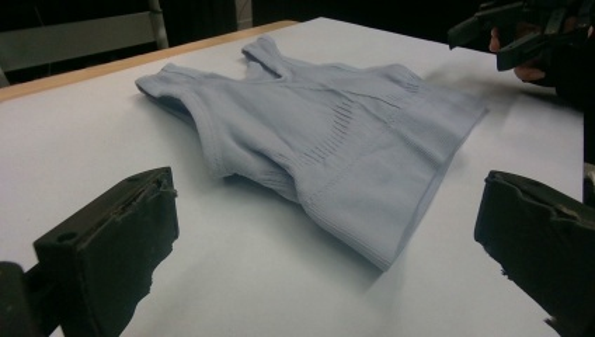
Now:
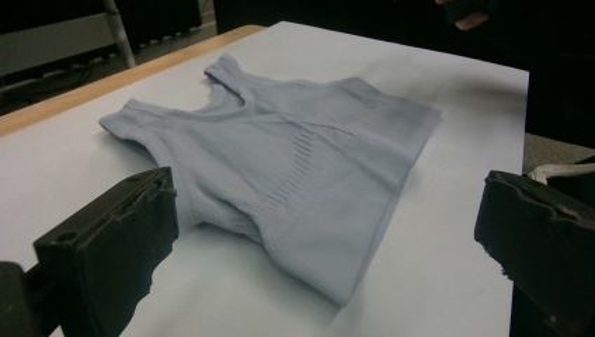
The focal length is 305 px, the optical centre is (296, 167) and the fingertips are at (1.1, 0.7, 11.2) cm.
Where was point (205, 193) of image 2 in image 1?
[238, 143]
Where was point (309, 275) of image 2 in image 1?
[348, 232]
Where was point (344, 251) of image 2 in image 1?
[386, 216]
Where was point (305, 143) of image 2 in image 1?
[345, 111]
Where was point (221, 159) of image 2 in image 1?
[256, 115]
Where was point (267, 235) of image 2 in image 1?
[303, 187]
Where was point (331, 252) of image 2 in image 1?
[372, 214]
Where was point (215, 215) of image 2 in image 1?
[247, 166]
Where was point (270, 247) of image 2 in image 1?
[305, 200]
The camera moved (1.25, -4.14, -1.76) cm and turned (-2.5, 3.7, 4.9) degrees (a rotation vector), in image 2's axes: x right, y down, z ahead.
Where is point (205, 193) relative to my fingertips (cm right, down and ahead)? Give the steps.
In image 1: (238, 143)
Lens distortion: small
Without the rotation = (238, 143) rotated by (2.5, -3.7, -4.9) degrees = (215, 135)
Parallax in y = 135 - 193 = -58 px
Pixels from centre = 135 - 167 = -32 px
Depth = (focal length * move down - pixels from centre * move ahead) / parallax = (305 * (-4.14) - (-32) * (-1.76)) / (-58) = (-1262.7 - 56.32) / (-58) = -1319.02 / (-58) = 22.7 cm
Right of the camera = (x - centre x) * depth / focal length = (205 - 296) * 22.7 / 305 = -6.8 cm
Down from the camera = (y - centre y) * depth / focal length = (193 - 167) * 22.7 / 305 = 1.9 cm
From the fingertips = (right, down, depth) - fingertips = (-6.8, 1.9, 22.7) - (1.1, 0.7, 11.2) = (-7.9, 1.2, 11.5) cm
Between the fingers? no
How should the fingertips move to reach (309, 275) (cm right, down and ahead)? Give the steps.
In image 1: (348, 232)
Lens distortion: small
Without the rotation = (348, 232) rotated by (2.5, -3.7, -4.9) degrees = (332, 214)
Parallax in y = 214 - 275 = -61 px
Pixels from centre = 214 - 167 = 47 px
Depth = (focal length * move down - pixels from centre * move ahead) / parallax = (305 * (-4.14) - 47 * (-1.76)) / (-61) = (-1262.7 - (-82.72)) / (-61) = -1179.98 / (-61) = 19.3 cm
Right of the camera = (x - centre x) * depth / focal length = (309 - 296) * 19.3 / 305 = 0.8 cm
Down from the camera = (y - centre y) * depth / focal length = (275 - 167) * 19.3 / 305 = 6.8 cm
From the fingertips = (right, down, depth) - fingertips = (0.8, 6.8, 19.3) - (1.1, 0.7, 11.2) = (-0.3, 6.1, 8.1) cm
Between the fingers? no
